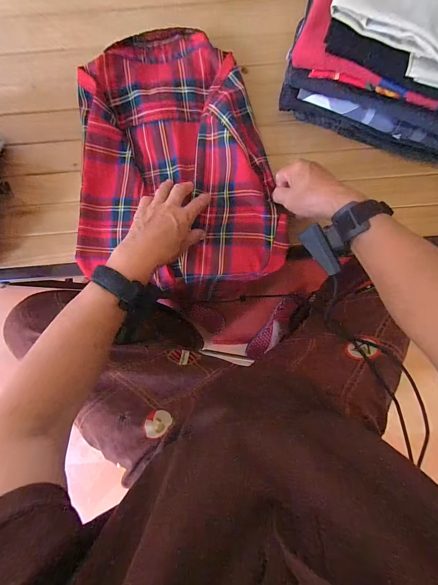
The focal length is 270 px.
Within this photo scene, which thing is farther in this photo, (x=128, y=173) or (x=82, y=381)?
(x=128, y=173)

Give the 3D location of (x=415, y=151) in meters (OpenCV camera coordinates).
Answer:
(0.299, -0.214, 0.403)

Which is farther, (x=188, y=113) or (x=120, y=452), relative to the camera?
(x=188, y=113)

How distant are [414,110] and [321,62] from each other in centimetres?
14.0

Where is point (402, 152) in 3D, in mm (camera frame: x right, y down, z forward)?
(282, -216, 408)

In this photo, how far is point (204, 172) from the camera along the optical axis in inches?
16.61

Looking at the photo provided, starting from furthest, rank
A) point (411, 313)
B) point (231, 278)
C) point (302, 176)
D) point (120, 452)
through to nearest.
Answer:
1. point (231, 278)
2. point (120, 452)
3. point (302, 176)
4. point (411, 313)

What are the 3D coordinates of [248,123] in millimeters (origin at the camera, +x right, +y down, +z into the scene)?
(45, -262, 411)

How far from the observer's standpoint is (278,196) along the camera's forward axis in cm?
37.6

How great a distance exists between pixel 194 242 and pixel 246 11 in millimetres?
382

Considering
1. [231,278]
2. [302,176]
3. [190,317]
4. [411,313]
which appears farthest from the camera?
[190,317]

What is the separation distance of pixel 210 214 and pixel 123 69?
25.6cm

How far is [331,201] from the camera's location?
30.6 cm

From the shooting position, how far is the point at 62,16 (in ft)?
1.403

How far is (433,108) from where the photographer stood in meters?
0.344

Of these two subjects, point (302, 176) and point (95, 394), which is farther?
point (95, 394)

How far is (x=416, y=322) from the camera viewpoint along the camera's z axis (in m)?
0.239

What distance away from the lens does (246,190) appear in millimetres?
392

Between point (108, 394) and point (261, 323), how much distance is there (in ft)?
1.661

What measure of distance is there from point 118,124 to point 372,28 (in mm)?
346

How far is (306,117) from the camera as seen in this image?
409 millimetres

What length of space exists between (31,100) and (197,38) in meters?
0.281

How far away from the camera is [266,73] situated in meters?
0.428
